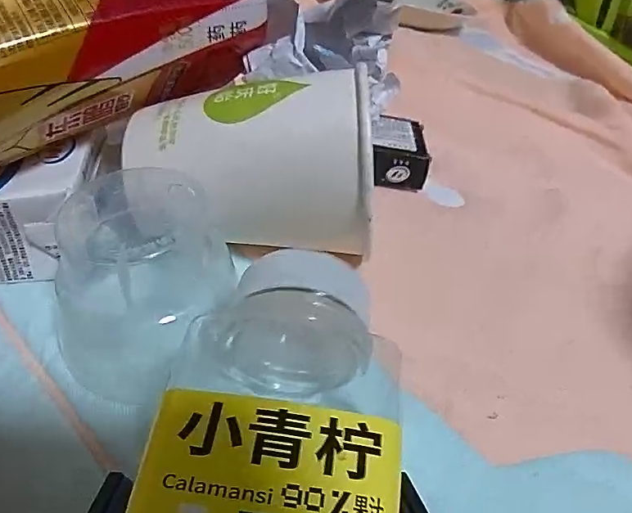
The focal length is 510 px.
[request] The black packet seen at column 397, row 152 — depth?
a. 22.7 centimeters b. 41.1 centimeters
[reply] a. 22.7 centimeters
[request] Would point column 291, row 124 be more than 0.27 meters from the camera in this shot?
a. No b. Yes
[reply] a. No
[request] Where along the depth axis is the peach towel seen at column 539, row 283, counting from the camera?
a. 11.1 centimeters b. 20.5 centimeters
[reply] b. 20.5 centimeters
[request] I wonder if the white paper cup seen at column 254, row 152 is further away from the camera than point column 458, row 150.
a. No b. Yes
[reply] a. No
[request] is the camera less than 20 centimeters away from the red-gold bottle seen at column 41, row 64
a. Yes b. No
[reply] a. Yes
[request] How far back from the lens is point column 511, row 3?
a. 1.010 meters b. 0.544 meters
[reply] b. 0.544 meters
